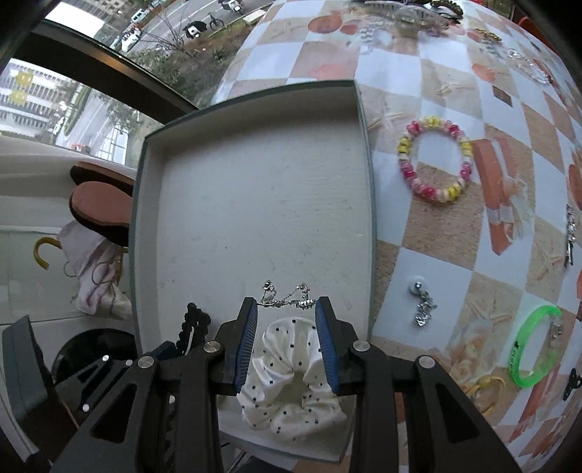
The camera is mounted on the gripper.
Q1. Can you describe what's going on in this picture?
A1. A black robotic gripper holds a small silver piece of jewelry over a shallow pale box containing a cream fabric item, with bracelets and other small accessories lying nearby.

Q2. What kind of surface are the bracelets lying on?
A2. They are on a table surface with a patchwork pattern of beige, white and brownish squares with printed pictures.

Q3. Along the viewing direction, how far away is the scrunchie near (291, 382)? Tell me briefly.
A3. Depth: 137 mm.

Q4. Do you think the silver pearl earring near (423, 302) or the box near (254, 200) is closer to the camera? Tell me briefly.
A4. the silver pearl earring

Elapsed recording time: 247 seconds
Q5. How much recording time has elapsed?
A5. 247 seconds

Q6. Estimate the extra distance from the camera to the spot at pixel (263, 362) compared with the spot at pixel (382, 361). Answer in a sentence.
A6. I'd say 73 mm.

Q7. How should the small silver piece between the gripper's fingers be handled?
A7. Hold it gently but securely, since it looks small and delicate and could slip or bend.

